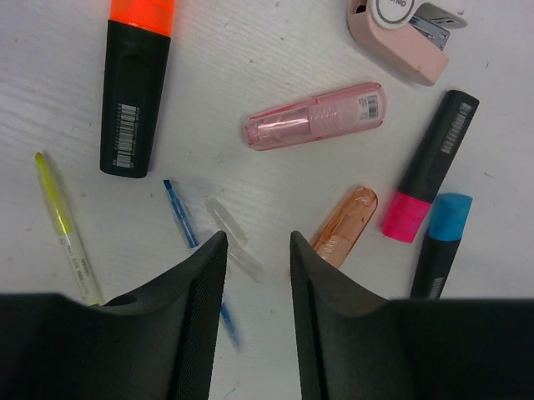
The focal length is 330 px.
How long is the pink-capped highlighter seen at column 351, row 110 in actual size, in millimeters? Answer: 85 mm
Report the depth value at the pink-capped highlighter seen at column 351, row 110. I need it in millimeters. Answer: 186 mm
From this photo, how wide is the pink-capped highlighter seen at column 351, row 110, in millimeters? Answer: 23 mm
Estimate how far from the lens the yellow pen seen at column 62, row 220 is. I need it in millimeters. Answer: 177 mm
